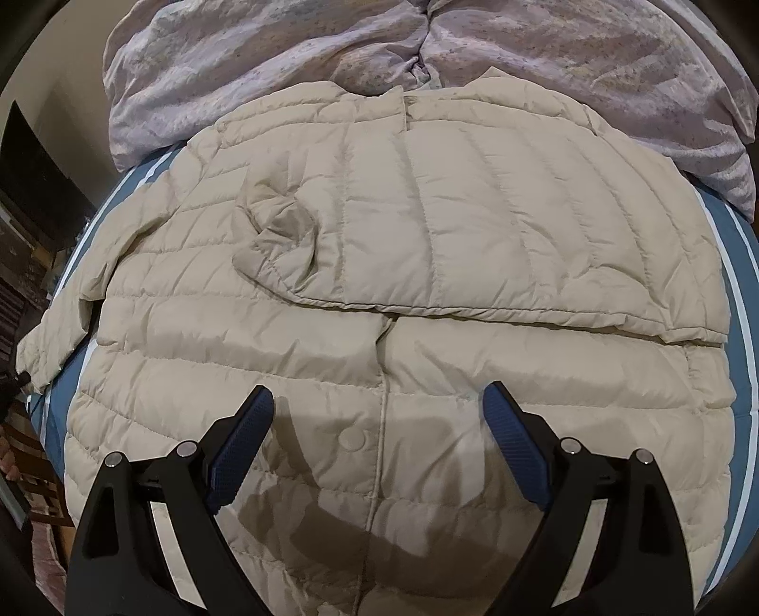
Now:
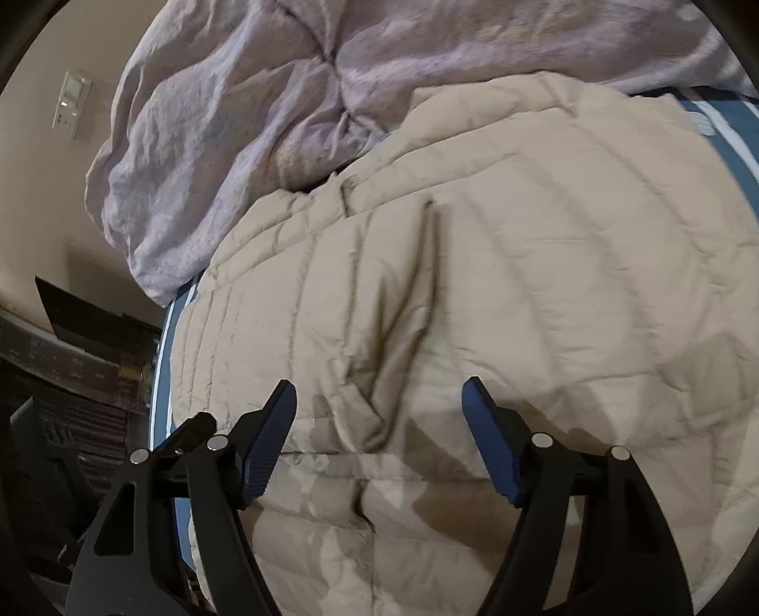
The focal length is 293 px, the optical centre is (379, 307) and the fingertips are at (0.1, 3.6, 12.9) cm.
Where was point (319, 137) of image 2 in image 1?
[389, 61]
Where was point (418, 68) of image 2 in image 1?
[501, 55]
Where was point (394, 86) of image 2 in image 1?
[475, 57]
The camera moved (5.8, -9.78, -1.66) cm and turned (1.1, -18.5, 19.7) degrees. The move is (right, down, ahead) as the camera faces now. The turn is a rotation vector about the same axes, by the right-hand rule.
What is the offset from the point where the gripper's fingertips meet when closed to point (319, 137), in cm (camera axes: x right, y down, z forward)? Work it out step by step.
In image 1: (389, 61)
Lens distortion: too large to triangulate
Estimated depth ~ 26.9 cm
Right of the camera ~ -6.3 cm
Down from the camera ~ -18.1 cm
From the fingertips = (right, down, depth) - fingertips = (-6.3, -18.1, 26.9) - (0.1, 3.6, 12.9) = (-6.4, -21.7, 14.0) cm
Between the fingers? no
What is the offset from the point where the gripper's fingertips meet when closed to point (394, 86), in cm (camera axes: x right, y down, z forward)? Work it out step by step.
In image 1: (475, 57)
Lens distortion: noticeable, but triangulation still works here
Corrected for the turn = (475, 57) rotated by (-1.1, 18.5, -19.7) degrees = (484, 1)
Shift in x = 484 - 394 = 90 px
Pixels from centre = 484 - 379 = 105 px
Depth = (focal length * move right - pixels from centre * move ahead) / shift = (293 * 5.8 - 105 * (-1.66)) / 90 = (1699.4 - (-174.3)) / 90 = 1873.7 / 90 = 20.8 cm
Right of the camera ~ 1.4 cm
Down from the camera ~ -19.9 cm
From the fingertips = (right, down, depth) - fingertips = (1.4, -19.9, 20.8) - (0.1, 3.6, 12.9) = (1.3, -23.5, 7.9) cm
Between the fingers? no
